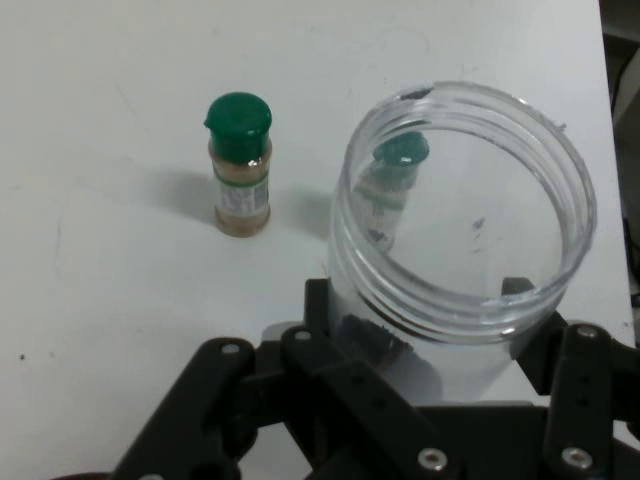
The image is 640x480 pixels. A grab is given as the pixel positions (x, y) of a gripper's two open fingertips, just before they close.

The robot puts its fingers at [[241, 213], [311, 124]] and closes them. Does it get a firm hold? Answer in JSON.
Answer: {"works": false, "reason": "slips"}

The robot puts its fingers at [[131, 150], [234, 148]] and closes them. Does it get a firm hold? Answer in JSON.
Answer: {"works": false, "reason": "finger_hits_object"}

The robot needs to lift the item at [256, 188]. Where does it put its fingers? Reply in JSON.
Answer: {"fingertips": [[188, 150], [288, 151]]}

